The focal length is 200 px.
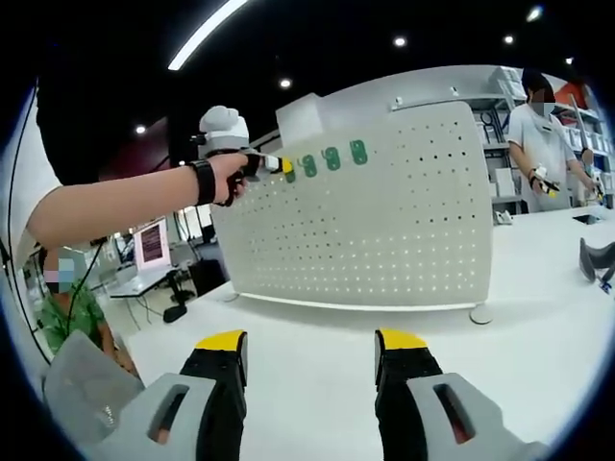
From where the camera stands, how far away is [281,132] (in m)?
2.806

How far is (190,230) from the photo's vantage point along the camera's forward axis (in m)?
5.395

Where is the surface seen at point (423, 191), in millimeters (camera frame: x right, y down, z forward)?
(184, -76, 291)

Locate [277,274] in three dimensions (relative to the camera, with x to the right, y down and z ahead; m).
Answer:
(-0.088, 0.095, 0.517)

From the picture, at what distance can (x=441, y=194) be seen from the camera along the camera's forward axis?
27.6 centimetres

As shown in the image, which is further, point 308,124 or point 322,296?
point 308,124

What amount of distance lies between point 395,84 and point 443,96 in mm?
700

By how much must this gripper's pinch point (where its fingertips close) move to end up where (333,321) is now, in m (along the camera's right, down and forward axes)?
(0.036, 0.120, 0.270)

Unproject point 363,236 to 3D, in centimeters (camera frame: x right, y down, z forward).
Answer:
(9.8, -0.2, 36.9)

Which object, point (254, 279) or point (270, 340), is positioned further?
point (254, 279)

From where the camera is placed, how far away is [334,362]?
279mm

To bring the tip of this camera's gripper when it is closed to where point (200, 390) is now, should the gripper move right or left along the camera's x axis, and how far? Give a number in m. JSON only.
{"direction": "left", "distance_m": 0.052}

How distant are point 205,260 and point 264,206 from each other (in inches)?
98.83

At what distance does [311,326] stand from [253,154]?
347 millimetres

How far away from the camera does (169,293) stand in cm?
307.8

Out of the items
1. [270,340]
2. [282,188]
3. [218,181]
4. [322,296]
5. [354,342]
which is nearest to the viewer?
[218,181]

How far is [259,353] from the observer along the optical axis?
0.332m

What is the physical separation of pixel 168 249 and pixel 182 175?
74.3cm

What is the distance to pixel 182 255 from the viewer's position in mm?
4328

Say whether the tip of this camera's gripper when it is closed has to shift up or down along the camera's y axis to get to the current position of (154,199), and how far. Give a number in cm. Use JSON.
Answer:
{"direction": "up", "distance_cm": 9.9}

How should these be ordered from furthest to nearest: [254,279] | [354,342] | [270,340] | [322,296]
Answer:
[254,279], [322,296], [270,340], [354,342]

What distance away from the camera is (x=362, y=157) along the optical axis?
32.7 cm

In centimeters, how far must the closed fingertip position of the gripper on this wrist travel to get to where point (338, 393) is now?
18.2

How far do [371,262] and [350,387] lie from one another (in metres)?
0.230

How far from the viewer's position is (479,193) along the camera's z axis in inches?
9.41

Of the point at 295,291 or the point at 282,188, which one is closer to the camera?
the point at 282,188

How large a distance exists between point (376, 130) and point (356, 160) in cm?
6.7
